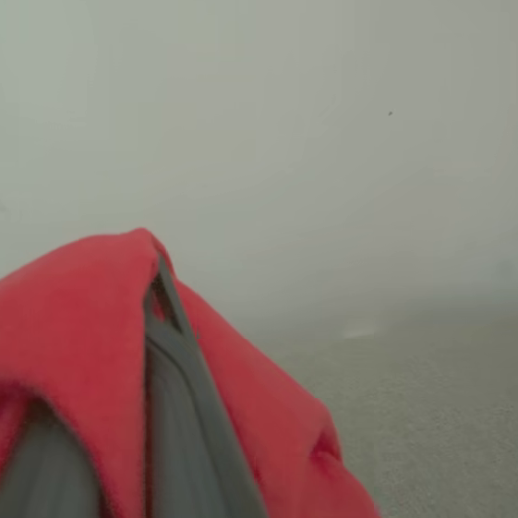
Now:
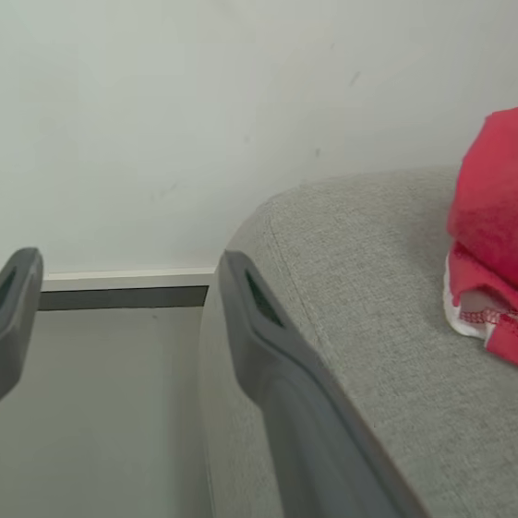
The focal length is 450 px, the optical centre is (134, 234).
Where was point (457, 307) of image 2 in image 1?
out of view
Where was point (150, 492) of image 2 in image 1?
out of view
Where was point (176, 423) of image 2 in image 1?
out of view
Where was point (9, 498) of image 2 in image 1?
out of view
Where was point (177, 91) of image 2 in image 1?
out of view
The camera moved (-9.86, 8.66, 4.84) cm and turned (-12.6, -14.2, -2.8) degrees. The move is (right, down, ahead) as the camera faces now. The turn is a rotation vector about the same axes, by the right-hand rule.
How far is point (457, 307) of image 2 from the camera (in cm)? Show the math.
Same point in image 1: out of view, so can't triangulate
Estimated depth ≈ 18.9 cm
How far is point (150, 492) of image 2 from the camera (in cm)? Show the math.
Same point in image 1: out of view, so can't triangulate
Estimated depth ≈ 48.1 cm
